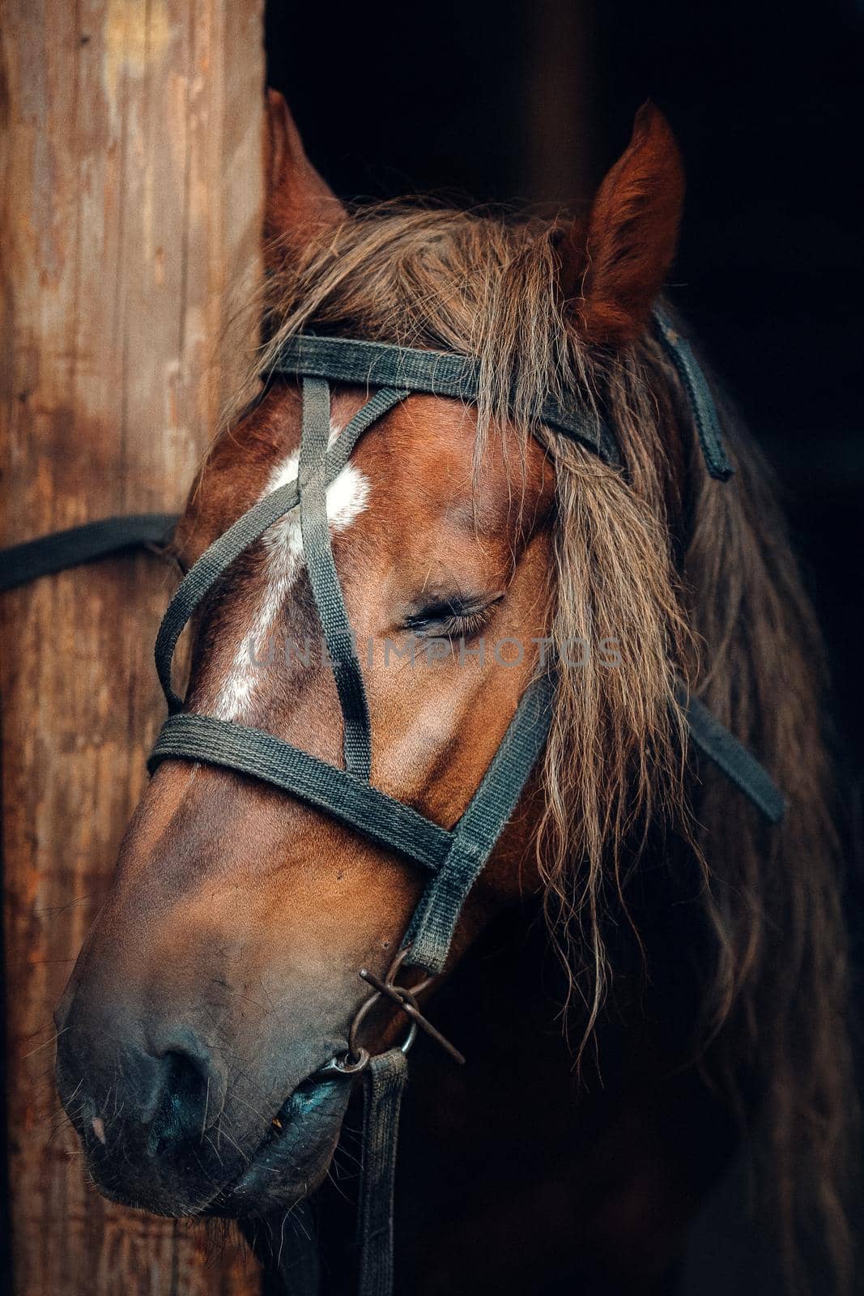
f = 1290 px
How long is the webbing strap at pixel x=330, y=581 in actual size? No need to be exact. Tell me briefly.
From one end to the other, the webbing strap at pixel x=330, y=581 is roughly 21 centimeters.
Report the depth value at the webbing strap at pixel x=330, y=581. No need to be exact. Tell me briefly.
The distance between the lens and the webbing strap at pixel x=330, y=581 is 69 centimeters.
